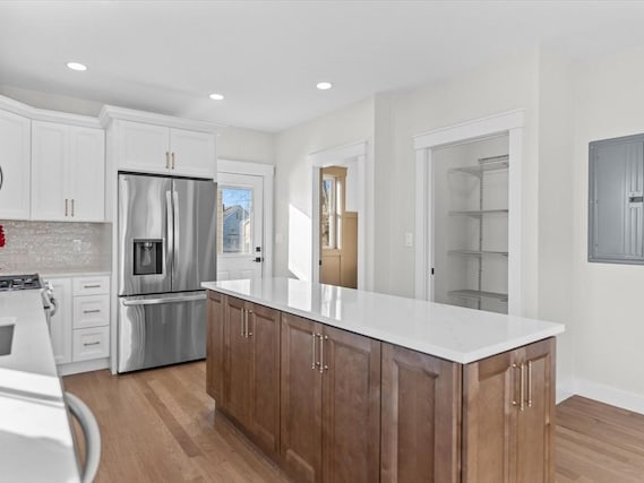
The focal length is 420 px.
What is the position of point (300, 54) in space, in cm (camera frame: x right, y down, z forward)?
(-16, -139, 313)

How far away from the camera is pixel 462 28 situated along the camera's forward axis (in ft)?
9.06

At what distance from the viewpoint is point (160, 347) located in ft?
12.7

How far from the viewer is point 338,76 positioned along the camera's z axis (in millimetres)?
3538

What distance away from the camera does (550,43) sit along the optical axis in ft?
9.74

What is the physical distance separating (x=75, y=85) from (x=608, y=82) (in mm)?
4346

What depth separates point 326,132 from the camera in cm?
462

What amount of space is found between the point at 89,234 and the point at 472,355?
4030 millimetres

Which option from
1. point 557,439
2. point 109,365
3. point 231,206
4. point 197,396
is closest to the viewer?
point 557,439

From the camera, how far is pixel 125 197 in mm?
3694

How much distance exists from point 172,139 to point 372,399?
3327 millimetres

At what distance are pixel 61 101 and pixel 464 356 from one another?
14.1 feet

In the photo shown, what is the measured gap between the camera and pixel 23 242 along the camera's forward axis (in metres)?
3.83

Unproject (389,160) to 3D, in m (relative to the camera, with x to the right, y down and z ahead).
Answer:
(0.65, -0.78, 4.05)

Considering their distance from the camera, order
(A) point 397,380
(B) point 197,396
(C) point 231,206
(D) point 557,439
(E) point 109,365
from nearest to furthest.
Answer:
(A) point 397,380 → (D) point 557,439 → (B) point 197,396 → (E) point 109,365 → (C) point 231,206

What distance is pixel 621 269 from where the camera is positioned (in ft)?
10.3

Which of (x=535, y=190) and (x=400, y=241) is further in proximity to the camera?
(x=400, y=241)

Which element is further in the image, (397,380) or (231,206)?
(231,206)

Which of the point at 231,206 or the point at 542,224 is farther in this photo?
the point at 231,206

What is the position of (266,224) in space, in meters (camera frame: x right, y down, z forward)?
(-0.72, -0.22, 5.43)

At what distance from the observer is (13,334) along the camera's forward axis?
4.94 feet

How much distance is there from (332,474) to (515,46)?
2976 millimetres

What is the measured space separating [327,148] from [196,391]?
9.06 feet
